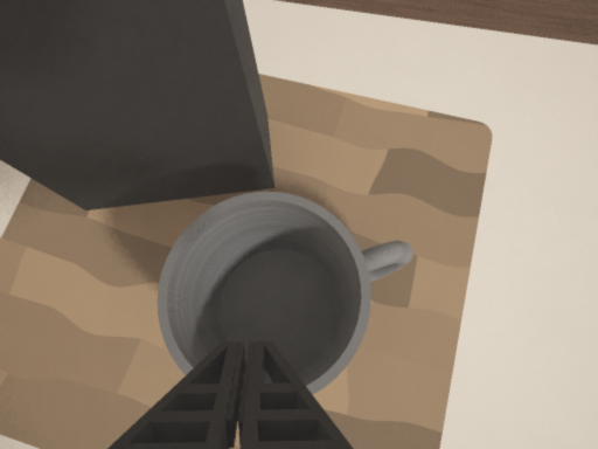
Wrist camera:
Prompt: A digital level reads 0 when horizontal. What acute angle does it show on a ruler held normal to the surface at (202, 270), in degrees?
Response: Approx. 5 deg

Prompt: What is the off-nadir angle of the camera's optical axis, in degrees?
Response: Approx. 17 deg

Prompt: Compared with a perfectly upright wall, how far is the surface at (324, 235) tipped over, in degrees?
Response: Approx. 4 deg

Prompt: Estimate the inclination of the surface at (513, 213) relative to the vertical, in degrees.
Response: Approx. 90 deg

